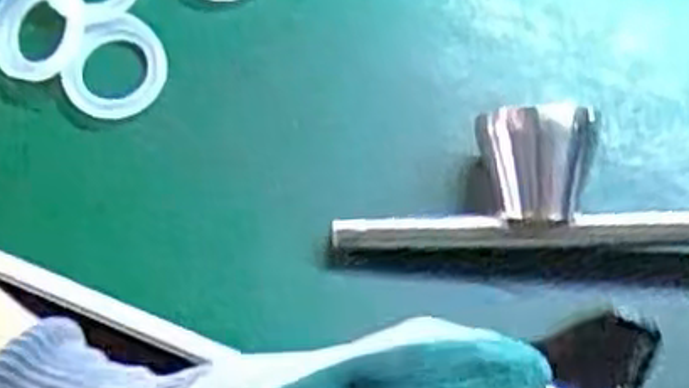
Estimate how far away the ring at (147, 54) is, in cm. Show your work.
Edges: (60, 72), (168, 72)
Actual size ≈ 5.8 cm
Size in the image = 168 - 60 = 108 px
Focal length ≈ 1120 px
Depth = focal length × actual size / size in the image = 1120 × 5.8 / 108 = 60.1 cm
